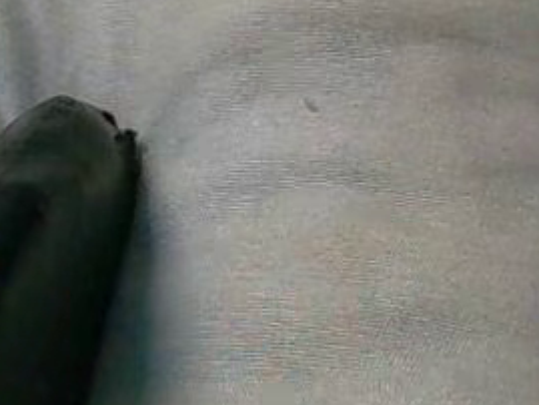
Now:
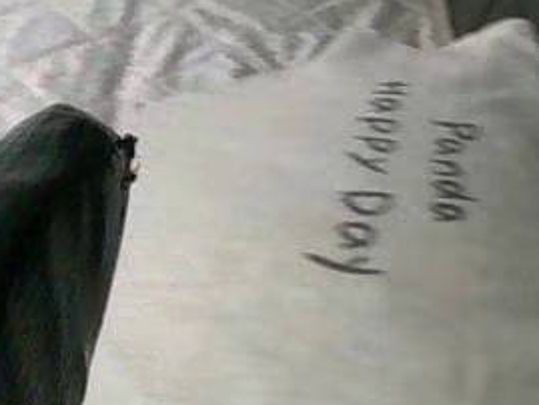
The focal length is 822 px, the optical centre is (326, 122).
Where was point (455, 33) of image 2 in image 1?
out of view
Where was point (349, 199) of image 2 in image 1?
out of view
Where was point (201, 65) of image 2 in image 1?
out of view
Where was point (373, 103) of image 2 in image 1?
out of view
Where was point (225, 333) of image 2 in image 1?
out of view
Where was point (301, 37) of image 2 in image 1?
out of view
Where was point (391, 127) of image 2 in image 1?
out of view
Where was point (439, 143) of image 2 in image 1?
out of view
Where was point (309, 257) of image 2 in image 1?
out of view
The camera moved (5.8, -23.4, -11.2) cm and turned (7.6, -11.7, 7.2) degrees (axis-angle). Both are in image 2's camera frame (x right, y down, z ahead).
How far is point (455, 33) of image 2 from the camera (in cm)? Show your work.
Same point in image 1: out of view, so can't triangulate
Estimated depth: about 80.5 cm
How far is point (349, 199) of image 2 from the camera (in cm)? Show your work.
Same point in image 1: out of view, so can't triangulate
Estimated depth: about 38.7 cm
